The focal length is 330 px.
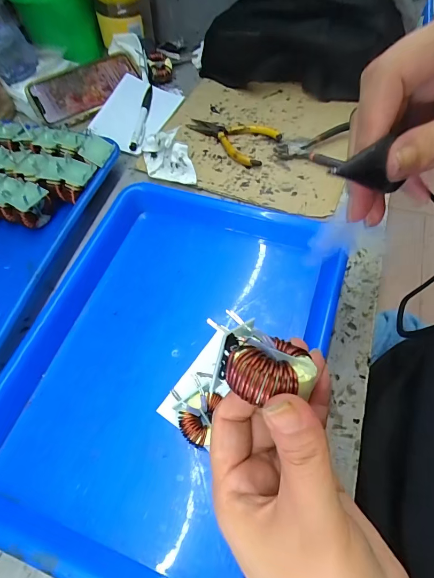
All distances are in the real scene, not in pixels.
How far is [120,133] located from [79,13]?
0.24 meters

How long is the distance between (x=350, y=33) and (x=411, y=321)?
1.261 feet

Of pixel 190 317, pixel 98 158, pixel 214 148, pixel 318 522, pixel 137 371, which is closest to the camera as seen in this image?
pixel 318 522

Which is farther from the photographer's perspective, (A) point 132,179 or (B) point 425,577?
(A) point 132,179

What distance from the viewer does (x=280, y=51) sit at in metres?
0.46

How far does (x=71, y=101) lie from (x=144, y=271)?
1.038ft

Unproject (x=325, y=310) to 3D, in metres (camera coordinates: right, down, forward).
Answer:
(0.099, 0.019, 0.304)

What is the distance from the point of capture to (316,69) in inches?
18.22

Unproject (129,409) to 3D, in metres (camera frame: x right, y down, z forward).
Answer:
(-0.074, 0.102, 0.282)

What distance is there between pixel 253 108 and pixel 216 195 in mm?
165

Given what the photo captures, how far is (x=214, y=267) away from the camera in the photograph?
13.74 inches

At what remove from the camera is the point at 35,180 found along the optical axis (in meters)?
0.37

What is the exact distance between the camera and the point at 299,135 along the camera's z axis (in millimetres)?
439

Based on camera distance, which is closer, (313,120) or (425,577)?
(425,577)

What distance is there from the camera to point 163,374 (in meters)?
0.29

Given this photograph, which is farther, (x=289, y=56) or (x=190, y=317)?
(x=289, y=56)

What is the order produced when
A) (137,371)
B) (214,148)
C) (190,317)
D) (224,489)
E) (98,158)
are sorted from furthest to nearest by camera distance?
1. (214,148)
2. (98,158)
3. (190,317)
4. (137,371)
5. (224,489)

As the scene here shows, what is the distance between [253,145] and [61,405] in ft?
1.21

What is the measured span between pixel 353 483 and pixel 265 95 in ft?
1.58

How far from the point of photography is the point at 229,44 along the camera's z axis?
0.47 metres

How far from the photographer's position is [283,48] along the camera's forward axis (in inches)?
17.98

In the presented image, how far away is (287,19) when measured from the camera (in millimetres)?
430

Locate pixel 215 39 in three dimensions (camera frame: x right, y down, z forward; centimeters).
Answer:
(-0.2, -35.8, 47.5)
